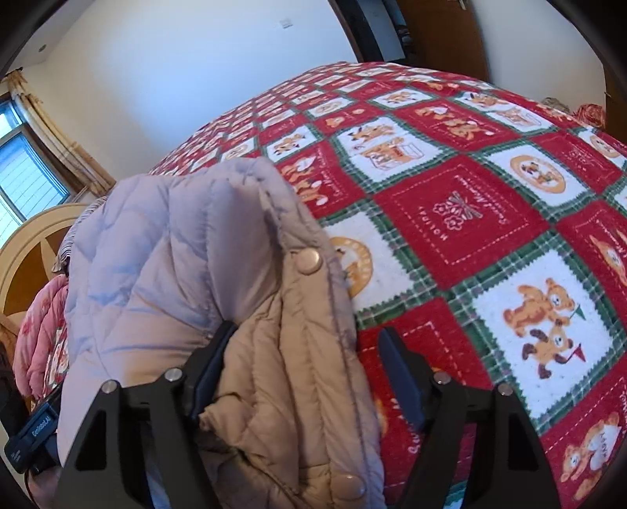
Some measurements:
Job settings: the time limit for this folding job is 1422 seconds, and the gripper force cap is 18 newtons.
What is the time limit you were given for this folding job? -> The time limit for this job is 1422 seconds.
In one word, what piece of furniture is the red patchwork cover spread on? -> Bed
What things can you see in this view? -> I can see a puffy jacket, a bed with a red patchwork cover, a window with a curtain, a door and two black gripper fingers.
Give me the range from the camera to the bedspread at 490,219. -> 4.7 inches.
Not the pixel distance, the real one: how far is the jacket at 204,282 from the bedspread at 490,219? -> 6.9 inches.
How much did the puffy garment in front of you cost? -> I can't tell its price from the photo.
